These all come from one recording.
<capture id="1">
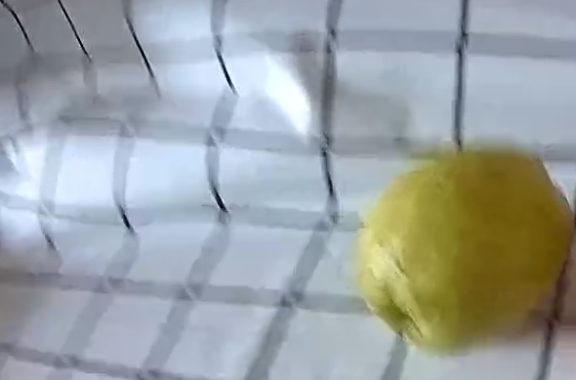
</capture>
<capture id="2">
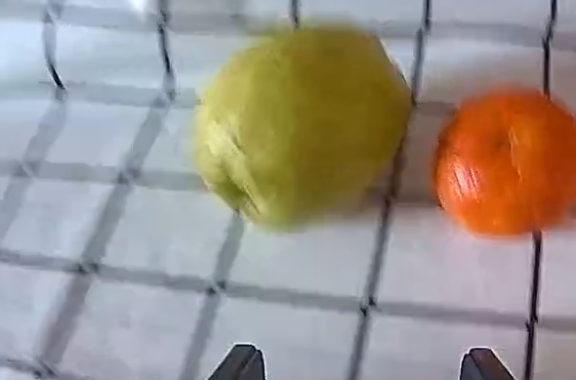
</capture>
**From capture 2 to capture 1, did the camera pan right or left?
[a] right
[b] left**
b

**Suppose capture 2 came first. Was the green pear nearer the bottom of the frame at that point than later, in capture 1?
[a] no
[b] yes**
a

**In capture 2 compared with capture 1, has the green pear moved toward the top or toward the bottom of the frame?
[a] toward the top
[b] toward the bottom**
a

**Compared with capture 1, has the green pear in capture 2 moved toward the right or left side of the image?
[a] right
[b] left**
b

